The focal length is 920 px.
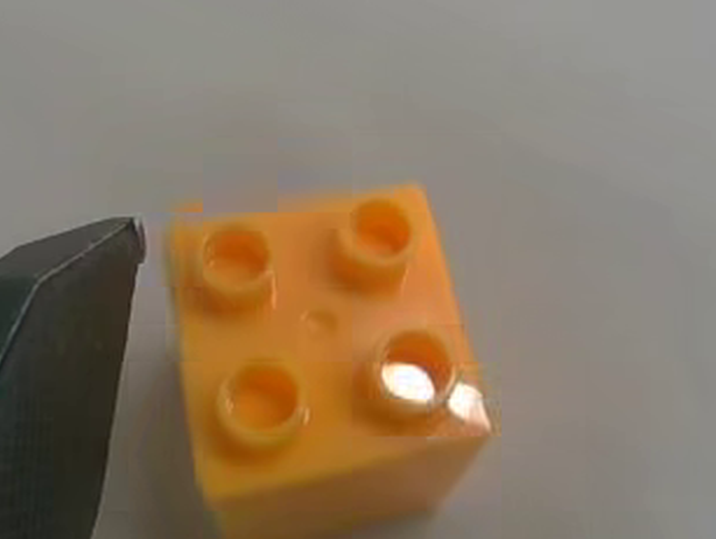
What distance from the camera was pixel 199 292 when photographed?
10.8cm

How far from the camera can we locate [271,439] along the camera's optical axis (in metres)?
0.10

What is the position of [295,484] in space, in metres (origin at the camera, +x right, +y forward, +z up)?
(-0.007, 0.102, -0.023)

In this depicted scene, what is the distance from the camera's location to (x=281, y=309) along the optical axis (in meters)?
0.11

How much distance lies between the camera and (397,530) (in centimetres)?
12.5

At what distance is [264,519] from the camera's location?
0.11 m

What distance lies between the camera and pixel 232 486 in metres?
0.10

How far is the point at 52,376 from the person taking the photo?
7.4 centimetres

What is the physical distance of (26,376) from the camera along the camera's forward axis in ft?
0.23

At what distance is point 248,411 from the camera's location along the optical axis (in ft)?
0.34

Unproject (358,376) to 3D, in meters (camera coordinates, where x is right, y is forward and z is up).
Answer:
(0.000, 0.106, -0.012)

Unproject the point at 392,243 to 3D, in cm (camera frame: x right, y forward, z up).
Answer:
(0.4, 11.6, 0.3)
